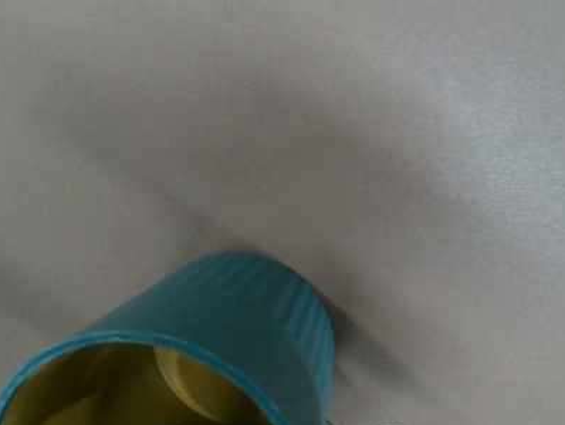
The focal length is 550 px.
### Find the depth of point (560,253). Give it in inches.
7.5

### the depth at point (266,9), in inches?
7.8

### Any cup in view? Answer yes or no.
yes

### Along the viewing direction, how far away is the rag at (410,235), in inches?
not in frame

